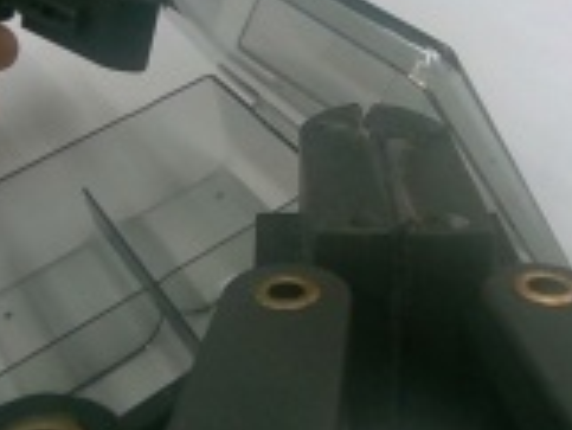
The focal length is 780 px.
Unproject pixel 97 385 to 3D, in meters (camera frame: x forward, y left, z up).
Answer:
(0.252, 0.060, -0.054)

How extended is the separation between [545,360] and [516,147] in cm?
25.1

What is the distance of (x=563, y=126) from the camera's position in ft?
1.00

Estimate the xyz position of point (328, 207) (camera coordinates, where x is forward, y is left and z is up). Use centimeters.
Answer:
(8.5, -0.5, 0.1)

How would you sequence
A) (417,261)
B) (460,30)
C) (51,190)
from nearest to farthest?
1. (417,261)
2. (51,190)
3. (460,30)

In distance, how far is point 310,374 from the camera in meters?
0.06

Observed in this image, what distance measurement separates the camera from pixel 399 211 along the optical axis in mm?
84

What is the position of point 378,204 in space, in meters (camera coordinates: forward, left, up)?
(0.085, -0.010, 0.001)

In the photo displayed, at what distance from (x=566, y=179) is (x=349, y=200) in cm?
22.2

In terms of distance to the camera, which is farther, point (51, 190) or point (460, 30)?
point (460, 30)

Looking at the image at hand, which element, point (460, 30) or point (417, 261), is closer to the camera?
point (417, 261)

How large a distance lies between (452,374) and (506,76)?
0.901 ft

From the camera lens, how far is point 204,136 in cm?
30.1

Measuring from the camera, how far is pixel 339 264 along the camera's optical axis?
0.08 metres

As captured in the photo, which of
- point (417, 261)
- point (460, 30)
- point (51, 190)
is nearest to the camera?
point (417, 261)

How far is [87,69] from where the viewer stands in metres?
0.39

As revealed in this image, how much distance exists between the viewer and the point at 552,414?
59 millimetres

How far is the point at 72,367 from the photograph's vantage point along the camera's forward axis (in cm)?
25.8

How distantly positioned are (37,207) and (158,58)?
13.4cm

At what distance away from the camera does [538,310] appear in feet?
0.23

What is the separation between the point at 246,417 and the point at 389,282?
0.089 ft

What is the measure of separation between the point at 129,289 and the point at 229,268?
3.6 cm
